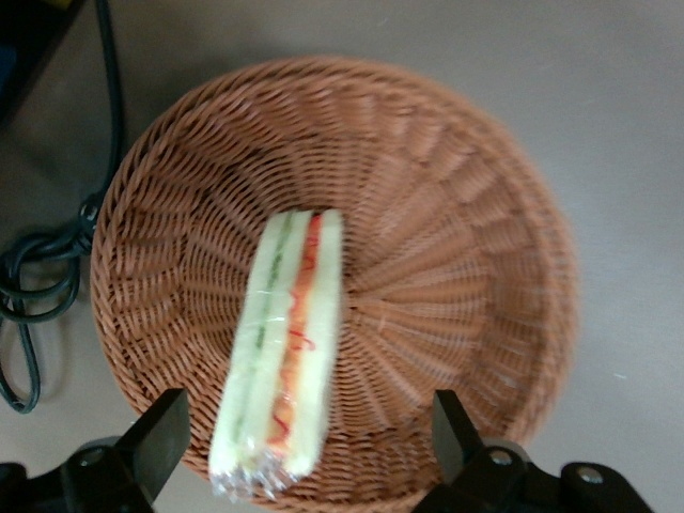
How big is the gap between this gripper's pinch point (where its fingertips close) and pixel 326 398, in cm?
6.1

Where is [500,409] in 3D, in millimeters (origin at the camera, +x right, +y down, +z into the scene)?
(98, 93, 261)

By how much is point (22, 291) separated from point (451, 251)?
12.38 inches

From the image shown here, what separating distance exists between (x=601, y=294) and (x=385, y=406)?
0.168 meters

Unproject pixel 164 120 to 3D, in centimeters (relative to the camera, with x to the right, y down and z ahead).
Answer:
(-10.3, -8.1, 23.6)

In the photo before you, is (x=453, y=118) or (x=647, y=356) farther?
(x=647, y=356)

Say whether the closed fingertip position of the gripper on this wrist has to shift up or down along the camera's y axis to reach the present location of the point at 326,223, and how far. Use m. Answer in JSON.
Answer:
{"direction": "up", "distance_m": 0.076}

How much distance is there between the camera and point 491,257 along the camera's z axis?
0.267m

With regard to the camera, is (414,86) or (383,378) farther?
(383,378)

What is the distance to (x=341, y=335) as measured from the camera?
0.293m

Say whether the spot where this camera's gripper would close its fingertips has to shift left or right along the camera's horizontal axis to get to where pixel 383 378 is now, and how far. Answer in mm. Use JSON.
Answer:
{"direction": "right", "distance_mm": 40}

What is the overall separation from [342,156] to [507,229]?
11.2 cm

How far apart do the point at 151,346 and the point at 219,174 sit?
0.129m

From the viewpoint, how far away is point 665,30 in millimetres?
239

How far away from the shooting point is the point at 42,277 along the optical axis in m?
0.328

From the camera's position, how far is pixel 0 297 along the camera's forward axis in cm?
31.4

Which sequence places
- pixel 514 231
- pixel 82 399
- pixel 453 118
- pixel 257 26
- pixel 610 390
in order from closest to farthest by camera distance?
pixel 453 118 < pixel 514 231 < pixel 257 26 < pixel 610 390 < pixel 82 399

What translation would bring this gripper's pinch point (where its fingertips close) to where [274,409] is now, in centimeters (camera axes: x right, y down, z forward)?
(-2.2, 1.8, 3.4)

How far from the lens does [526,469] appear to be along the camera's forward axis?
0.101m

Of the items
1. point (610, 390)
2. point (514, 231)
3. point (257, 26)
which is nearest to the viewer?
point (514, 231)

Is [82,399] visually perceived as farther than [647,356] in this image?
Yes

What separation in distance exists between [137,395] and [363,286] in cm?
17.0

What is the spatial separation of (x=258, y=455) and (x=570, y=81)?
273 millimetres

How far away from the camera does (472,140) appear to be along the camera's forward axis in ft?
0.729

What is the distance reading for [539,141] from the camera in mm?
260

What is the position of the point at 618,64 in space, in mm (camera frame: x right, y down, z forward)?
(163, -118, 245)

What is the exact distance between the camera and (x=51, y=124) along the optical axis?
0.977 feet
